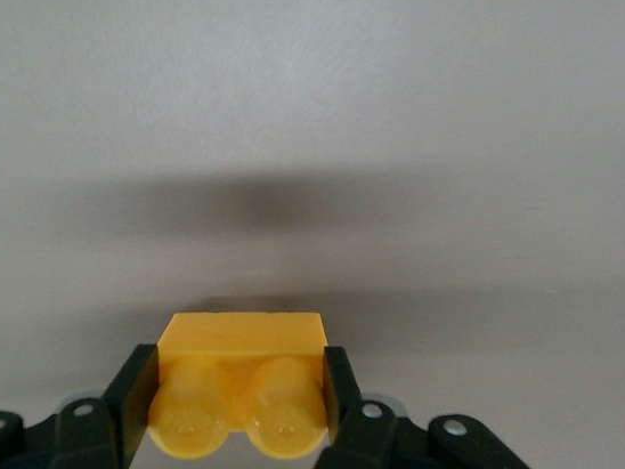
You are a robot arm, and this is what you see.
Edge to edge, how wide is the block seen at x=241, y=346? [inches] 2.0 in
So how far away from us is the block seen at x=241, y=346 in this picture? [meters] 0.151 m
